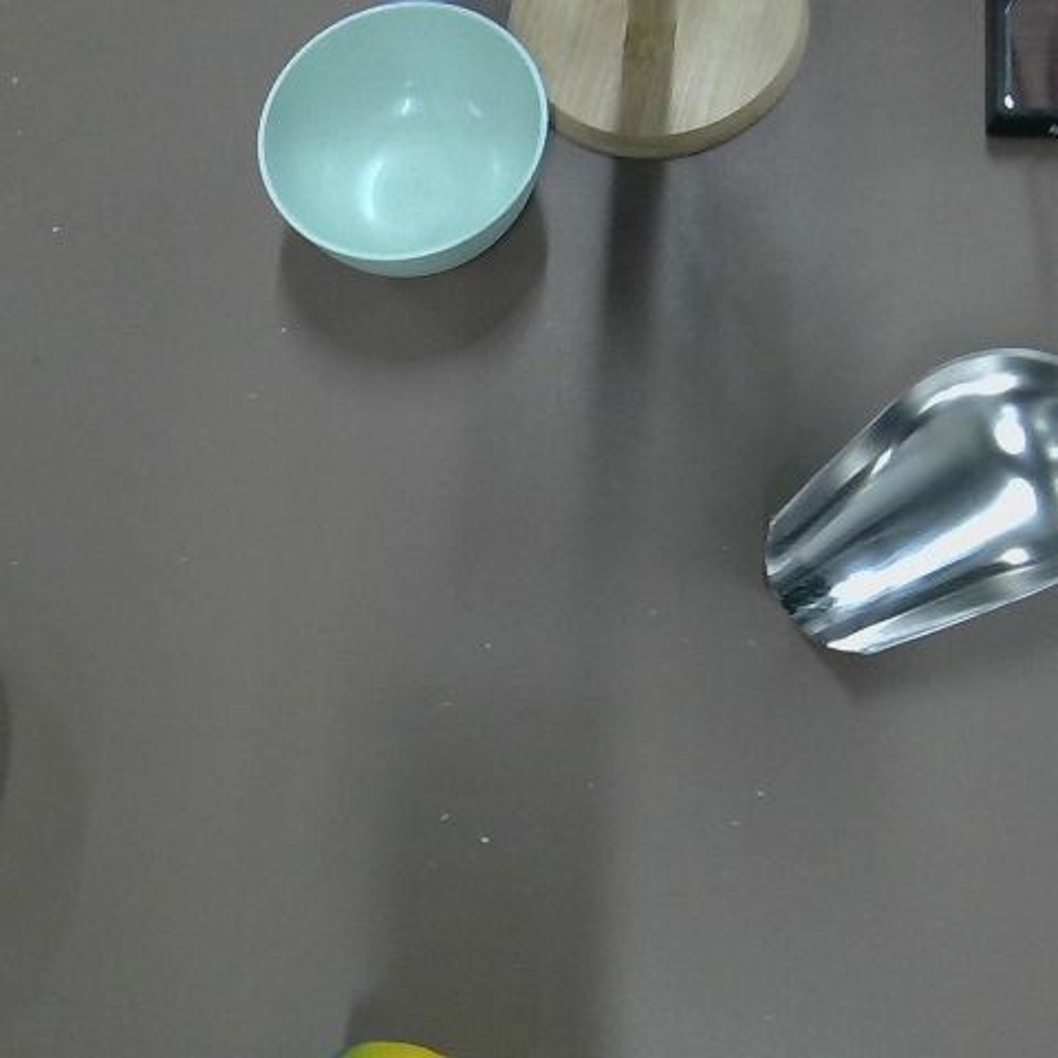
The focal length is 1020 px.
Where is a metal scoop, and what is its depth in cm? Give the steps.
Pixel: (990, 483)
Edge pixels: (948, 365), (1038, 590)
Size in the image = sqrt((1038 - 948)^2 + (590 - 365)^2) = 242 px
Physical size: about 9.8 cm
Depth = focal length * physical size / size in the image = 1020 * 9.8 / 242 = 41.3 cm
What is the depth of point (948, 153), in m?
0.48
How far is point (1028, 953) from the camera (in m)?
0.40
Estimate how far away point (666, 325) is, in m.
0.48
